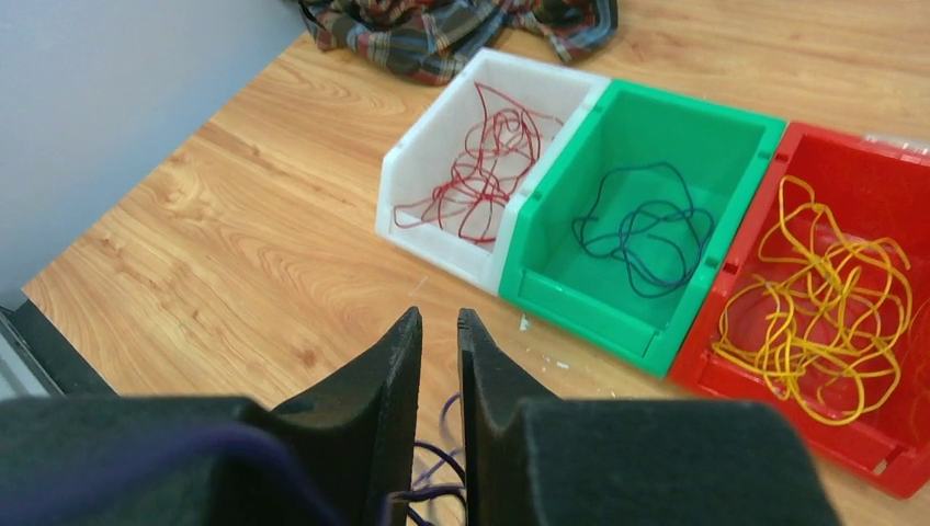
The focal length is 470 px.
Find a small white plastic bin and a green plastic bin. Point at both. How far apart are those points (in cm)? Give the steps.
Small white plastic bin: pixel (553, 90), depth: about 38.4 cm
Green plastic bin: pixel (647, 125), depth: about 35.4 cm
Offset across the image: about 7.5 cm
Depth offset = 38.4 - 35.4 = 3.0 cm
Straight-line distance = sqrt(offset across the image^2 + depth offset^2) = sqrt(7.5^2 + 3.0^2) = 8.1 cm
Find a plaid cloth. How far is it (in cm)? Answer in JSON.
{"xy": [421, 37], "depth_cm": 50.0}
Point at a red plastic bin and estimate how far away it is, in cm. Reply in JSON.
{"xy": [866, 175], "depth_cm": 29.0}
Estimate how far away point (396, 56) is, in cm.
50.2
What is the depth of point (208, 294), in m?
0.434
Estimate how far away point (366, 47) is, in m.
0.508
